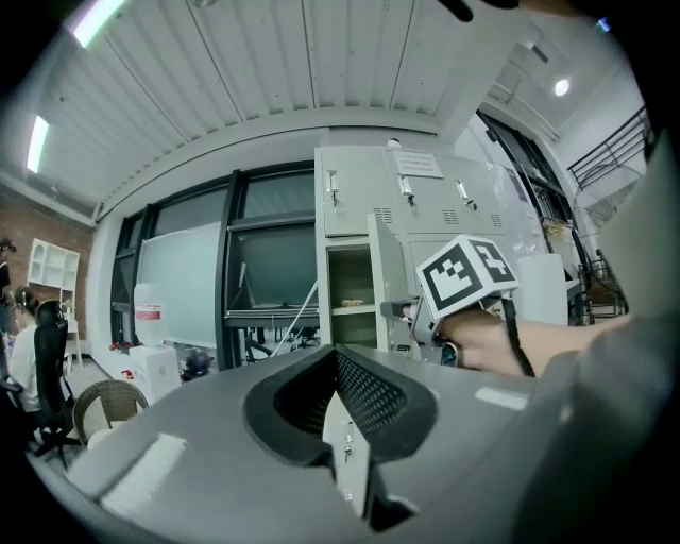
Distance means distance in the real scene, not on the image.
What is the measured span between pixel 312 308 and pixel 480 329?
114.3 cm

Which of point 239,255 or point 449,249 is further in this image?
point 239,255

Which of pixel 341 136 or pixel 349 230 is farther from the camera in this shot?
pixel 341 136

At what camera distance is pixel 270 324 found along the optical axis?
45.48 inches

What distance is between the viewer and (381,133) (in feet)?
3.938

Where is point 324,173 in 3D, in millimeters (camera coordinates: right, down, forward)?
(-52, -375, 563)

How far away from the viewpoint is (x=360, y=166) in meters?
0.576

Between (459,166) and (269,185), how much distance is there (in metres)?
1.695

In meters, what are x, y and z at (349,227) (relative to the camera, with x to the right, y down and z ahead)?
(0.037, -0.144, 0.525)

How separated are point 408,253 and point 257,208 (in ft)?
5.176

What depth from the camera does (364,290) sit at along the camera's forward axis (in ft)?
2.723

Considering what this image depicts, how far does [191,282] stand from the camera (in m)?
1.274

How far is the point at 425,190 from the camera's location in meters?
0.562

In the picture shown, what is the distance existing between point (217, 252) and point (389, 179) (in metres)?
1.439

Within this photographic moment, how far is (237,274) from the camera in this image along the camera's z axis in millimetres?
1353

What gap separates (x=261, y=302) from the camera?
1.347 m

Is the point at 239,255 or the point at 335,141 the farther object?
the point at 239,255

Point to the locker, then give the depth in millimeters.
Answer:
(351, 288), 830 millimeters
